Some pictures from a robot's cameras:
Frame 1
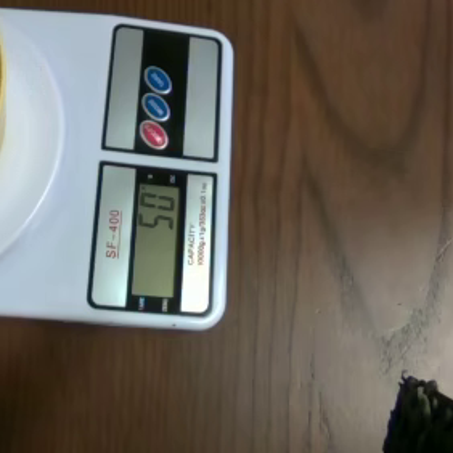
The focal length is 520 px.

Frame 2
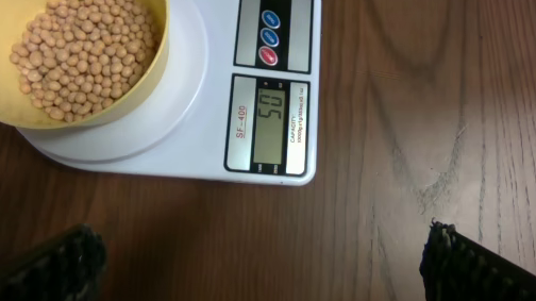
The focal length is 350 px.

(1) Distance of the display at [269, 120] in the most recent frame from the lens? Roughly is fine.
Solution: The depth is 24 cm.
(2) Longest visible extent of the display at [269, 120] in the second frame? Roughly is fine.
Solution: Around 5 cm, longest side.
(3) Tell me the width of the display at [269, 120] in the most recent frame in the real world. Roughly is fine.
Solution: Best guess: 2 cm.
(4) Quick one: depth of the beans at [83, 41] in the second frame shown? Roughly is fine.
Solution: Its depth is about 22 cm.
